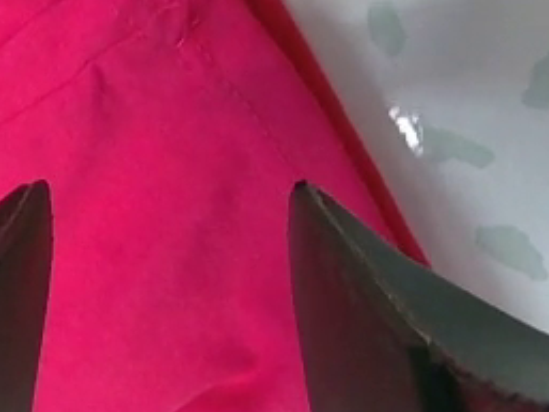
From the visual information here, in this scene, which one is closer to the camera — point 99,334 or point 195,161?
point 195,161

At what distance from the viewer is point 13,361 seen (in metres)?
0.12

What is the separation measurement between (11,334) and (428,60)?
0.315 ft

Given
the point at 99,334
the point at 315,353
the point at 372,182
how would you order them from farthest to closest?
the point at 99,334 → the point at 372,182 → the point at 315,353

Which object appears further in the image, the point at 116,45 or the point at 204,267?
the point at 204,267

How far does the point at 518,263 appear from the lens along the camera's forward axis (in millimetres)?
181

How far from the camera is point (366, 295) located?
0.10 m

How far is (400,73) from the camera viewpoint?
0.555 ft

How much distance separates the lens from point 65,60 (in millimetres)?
191

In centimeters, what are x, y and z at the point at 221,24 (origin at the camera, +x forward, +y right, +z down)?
(17.4, -1.1, -3.8)

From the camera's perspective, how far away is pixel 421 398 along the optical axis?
0.08 m

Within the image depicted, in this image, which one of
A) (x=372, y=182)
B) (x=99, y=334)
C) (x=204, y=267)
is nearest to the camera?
(x=372, y=182)

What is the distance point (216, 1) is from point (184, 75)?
1.9cm

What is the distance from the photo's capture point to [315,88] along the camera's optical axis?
0.579 feet

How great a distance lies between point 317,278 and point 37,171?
0.351 feet

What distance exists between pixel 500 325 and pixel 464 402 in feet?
0.09

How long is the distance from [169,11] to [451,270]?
0.267 ft

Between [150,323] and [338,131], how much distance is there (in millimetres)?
79

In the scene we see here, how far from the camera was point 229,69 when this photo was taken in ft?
0.58

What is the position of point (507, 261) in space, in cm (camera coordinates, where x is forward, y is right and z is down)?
(18.1, 4.7, 1.1)

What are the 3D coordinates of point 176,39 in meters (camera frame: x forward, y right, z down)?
(0.179, -0.021, -0.036)

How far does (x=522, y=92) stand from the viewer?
0.533 ft
